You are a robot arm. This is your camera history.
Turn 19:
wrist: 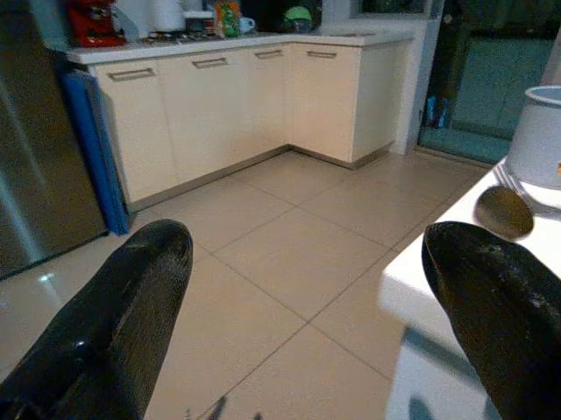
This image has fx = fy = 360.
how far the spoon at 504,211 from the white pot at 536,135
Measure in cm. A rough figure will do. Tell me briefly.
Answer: Looks like 10 cm.
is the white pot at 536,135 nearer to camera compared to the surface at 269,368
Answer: Yes.
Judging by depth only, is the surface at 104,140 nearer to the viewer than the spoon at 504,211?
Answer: No.
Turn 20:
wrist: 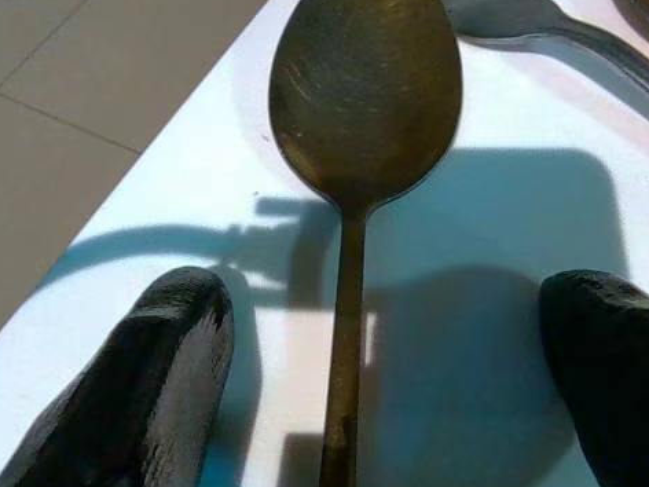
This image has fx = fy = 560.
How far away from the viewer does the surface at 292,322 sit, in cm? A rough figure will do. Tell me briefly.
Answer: The depth is 10 cm.
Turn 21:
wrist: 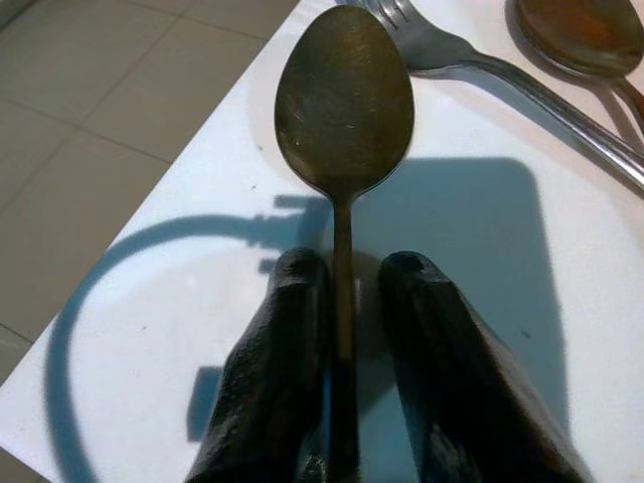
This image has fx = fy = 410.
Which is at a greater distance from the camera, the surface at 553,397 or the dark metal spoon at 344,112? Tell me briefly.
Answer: The dark metal spoon at 344,112 is the farther one.
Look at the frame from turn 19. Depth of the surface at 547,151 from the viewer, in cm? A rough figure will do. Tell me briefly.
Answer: About 32 cm from the camera.
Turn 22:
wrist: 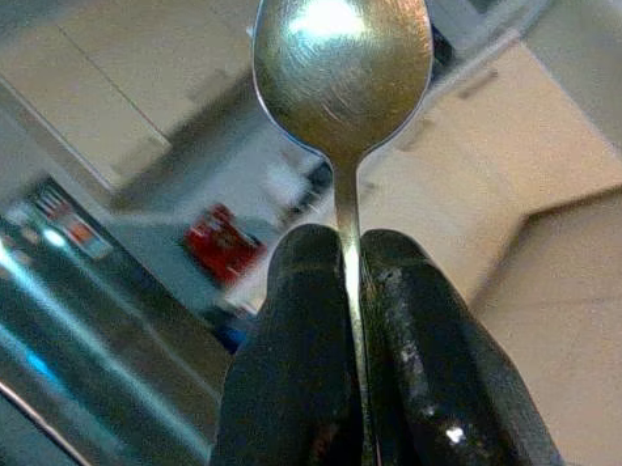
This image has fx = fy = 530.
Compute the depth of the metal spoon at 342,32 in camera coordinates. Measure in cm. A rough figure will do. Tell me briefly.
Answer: The metal spoon at 342,32 sits about 11 cm away.
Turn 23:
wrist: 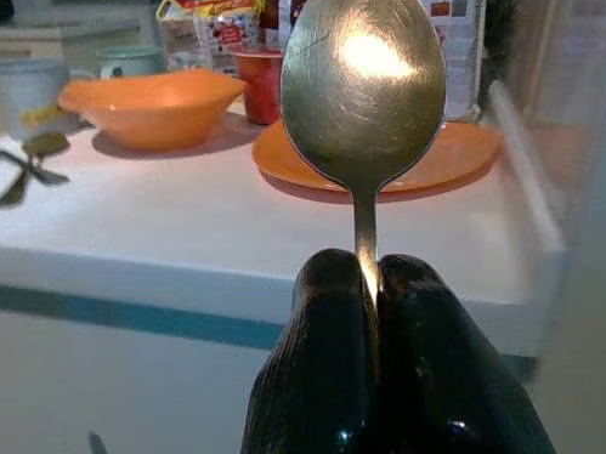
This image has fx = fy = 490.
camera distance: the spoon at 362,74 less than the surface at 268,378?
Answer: No.
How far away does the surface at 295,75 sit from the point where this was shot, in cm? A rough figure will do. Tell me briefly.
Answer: It's about 12 cm away.
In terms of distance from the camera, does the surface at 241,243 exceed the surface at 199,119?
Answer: No.
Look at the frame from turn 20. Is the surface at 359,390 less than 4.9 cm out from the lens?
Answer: No.
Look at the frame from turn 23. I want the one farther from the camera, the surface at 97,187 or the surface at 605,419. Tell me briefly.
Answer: Probably the surface at 97,187.
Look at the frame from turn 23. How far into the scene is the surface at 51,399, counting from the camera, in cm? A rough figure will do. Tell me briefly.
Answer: 43 cm, roughly.
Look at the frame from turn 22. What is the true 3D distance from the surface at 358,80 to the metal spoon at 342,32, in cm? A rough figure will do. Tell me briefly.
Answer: I'd say 1 cm.
